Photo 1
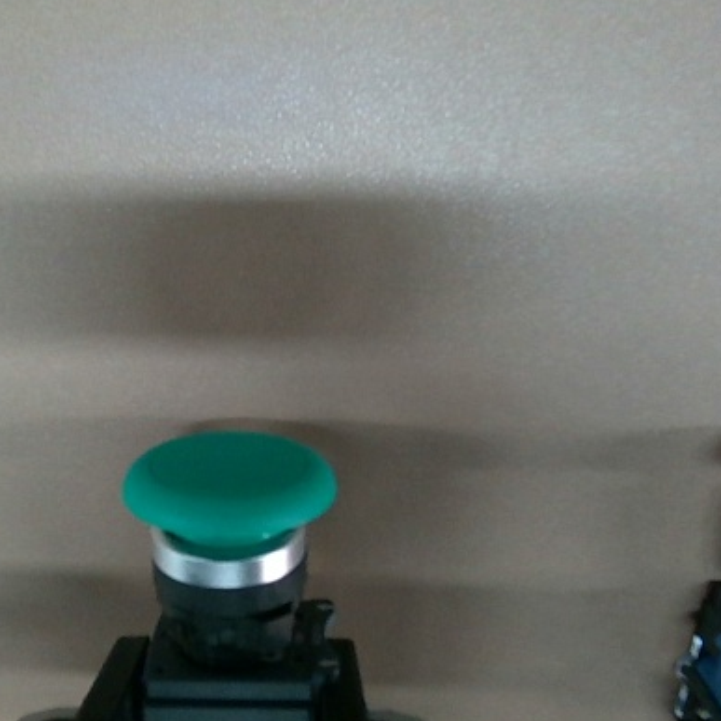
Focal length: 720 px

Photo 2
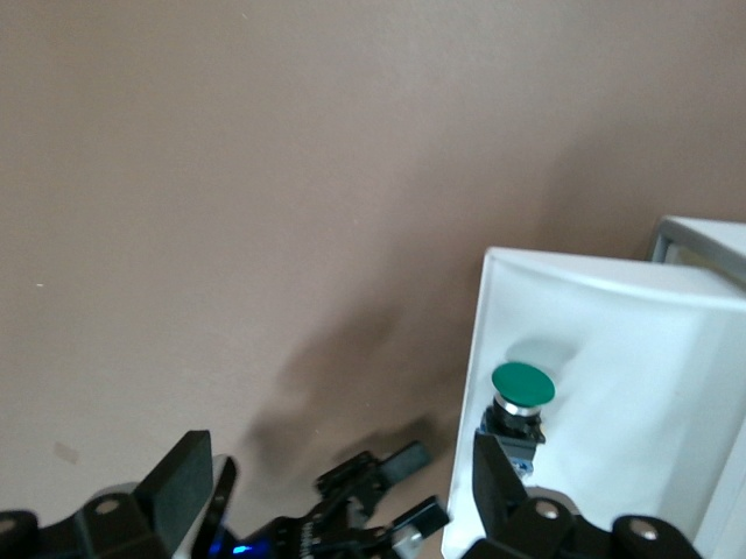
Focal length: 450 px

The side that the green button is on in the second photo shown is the right.
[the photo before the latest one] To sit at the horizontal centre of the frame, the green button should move right.
